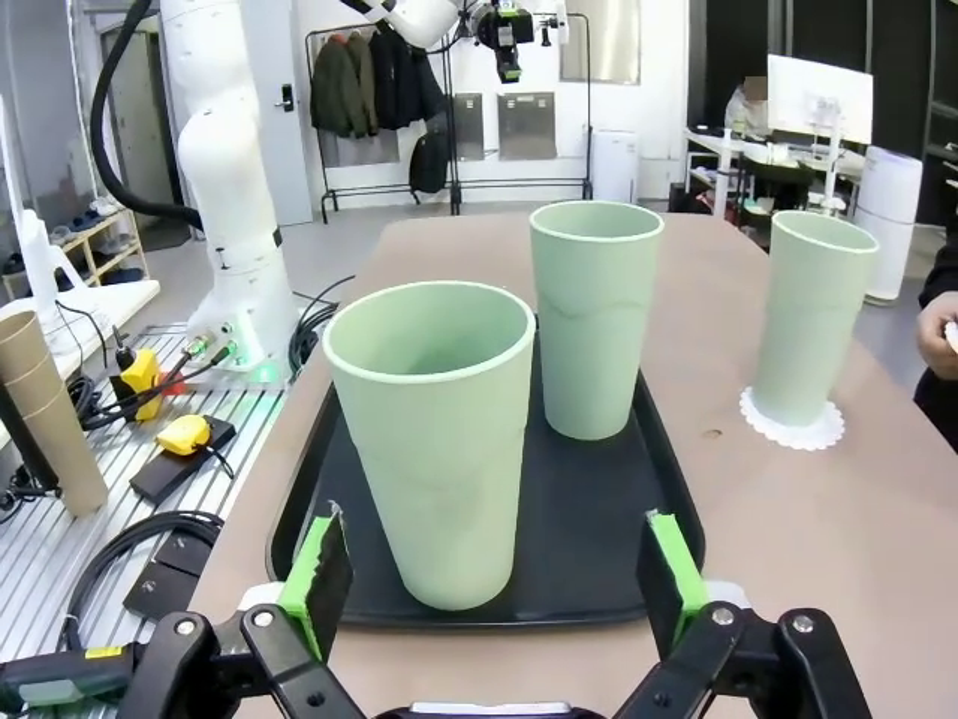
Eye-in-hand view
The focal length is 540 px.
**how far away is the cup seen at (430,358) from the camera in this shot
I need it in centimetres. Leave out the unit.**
26.7

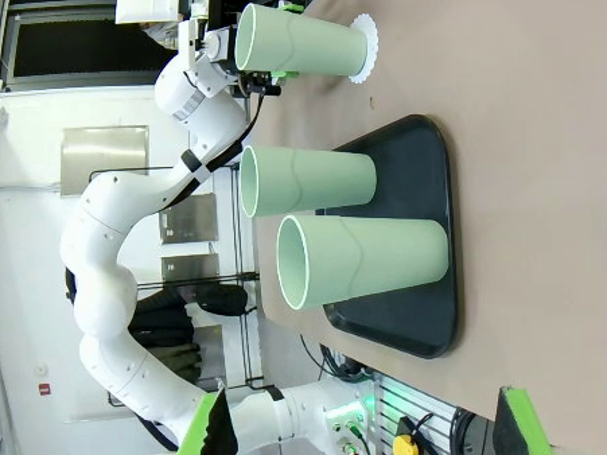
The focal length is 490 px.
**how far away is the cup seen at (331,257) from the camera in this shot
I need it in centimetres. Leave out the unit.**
41.6

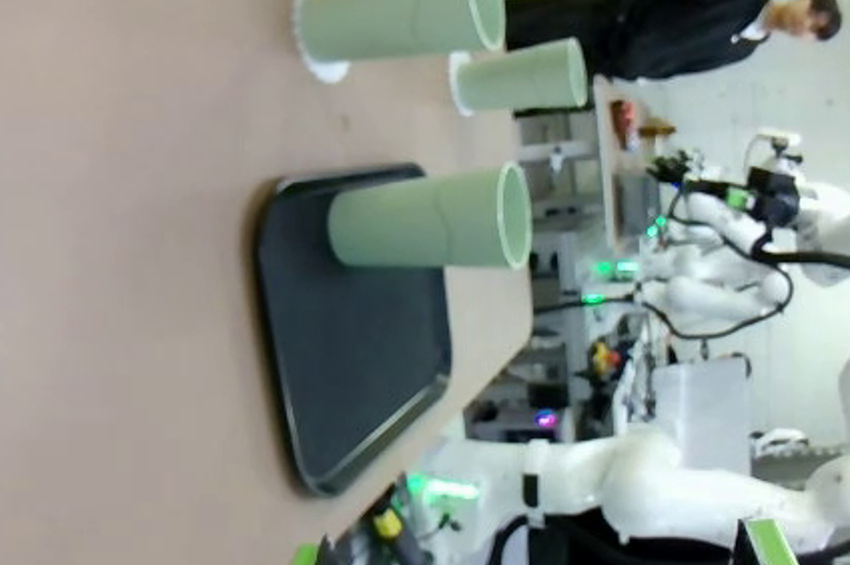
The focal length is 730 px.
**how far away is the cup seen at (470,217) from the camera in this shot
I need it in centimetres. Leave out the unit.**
56.8

